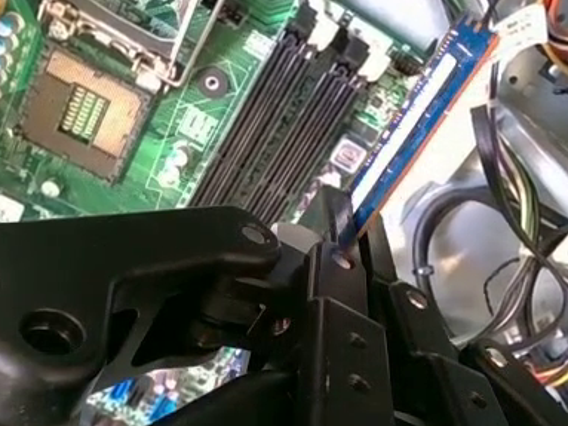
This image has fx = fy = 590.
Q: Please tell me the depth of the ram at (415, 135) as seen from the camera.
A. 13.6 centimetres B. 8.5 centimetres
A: A
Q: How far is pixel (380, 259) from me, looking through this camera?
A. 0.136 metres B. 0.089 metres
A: A
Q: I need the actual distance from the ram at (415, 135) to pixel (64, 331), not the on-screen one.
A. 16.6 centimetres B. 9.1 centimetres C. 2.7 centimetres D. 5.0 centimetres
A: B
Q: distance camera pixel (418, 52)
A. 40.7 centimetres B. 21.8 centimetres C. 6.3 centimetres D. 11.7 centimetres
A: B
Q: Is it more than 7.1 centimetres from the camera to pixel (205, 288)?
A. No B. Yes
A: B
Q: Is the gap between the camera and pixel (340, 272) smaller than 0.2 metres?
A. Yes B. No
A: A
